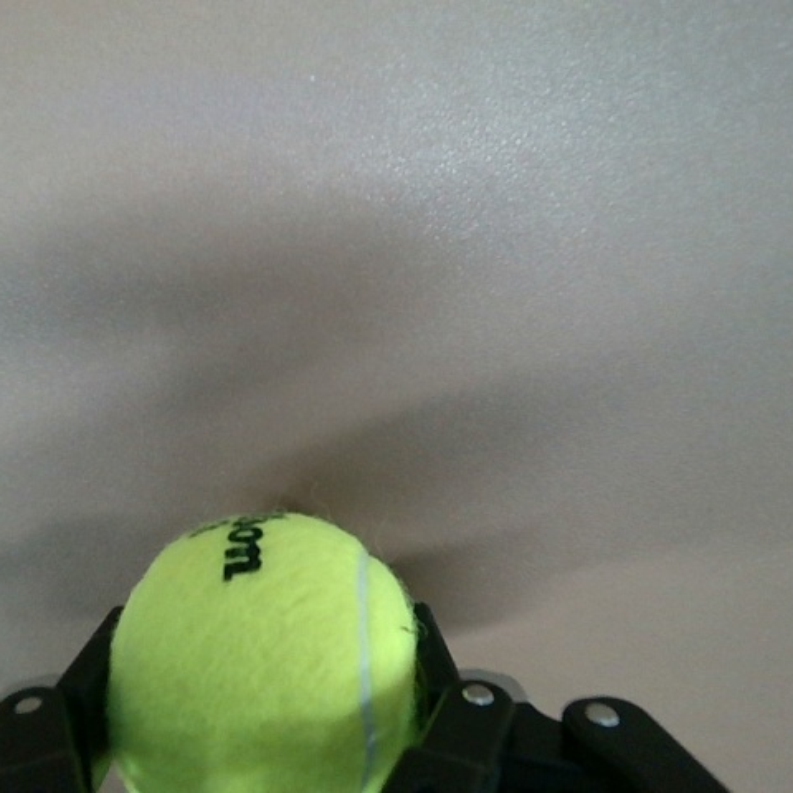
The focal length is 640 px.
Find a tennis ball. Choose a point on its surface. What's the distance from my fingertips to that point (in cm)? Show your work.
Where the fingertips would meet: at (270, 631), depth ≈ 16.4 cm
Tennis ball: at (263, 648), depth ≈ 11.5 cm
Forward = object depth - fingertip depth = 11.5 - 16.4 = -4.9 cm
Right of the fingertips ≈ 0.2 cm
Down from the fingertips ≈ -1.5 cm
Distance = √(forward² + right² + down²) = √((-4.9)² + 0.2² + (-1.5)²) = 5.1 cm
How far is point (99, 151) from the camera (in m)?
0.15
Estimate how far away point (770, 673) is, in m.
0.18
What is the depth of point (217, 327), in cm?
16.3
